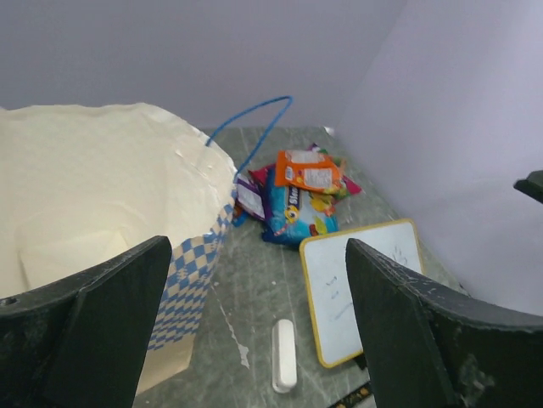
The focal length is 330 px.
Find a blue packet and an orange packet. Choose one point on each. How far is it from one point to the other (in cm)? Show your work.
Blue packet: at (299, 214), depth ≈ 70.0 cm
Orange packet: at (302, 169), depth ≈ 75.2 cm
Difference in the image plane ≈ 10.1 cm
Depth difference = 75.2 − 70.0 = 5.2 cm
Distance = √(difference in the image plane² + depth difference²) = √(10.1² + 5.2²) = 11.4 cm
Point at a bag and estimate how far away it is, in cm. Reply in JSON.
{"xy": [98, 180], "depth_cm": 48.4}
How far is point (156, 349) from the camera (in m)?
0.380
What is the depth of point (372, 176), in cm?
105.7
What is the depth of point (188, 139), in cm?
42.9
